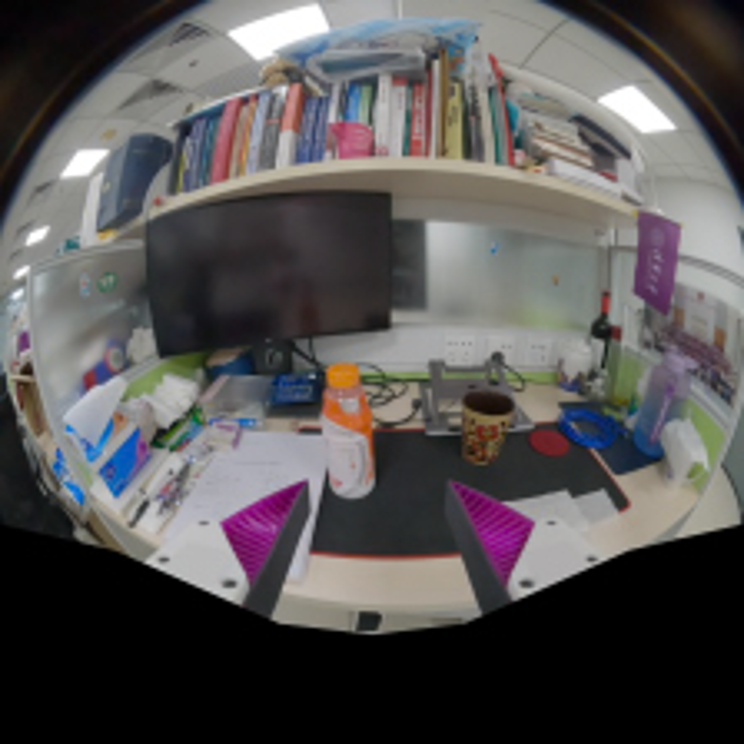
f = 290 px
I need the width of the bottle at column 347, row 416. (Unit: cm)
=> 5.7 centimetres.
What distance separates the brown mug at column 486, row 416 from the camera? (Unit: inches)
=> 15.6 inches.
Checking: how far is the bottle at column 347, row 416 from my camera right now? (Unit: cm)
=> 33.9 centimetres.
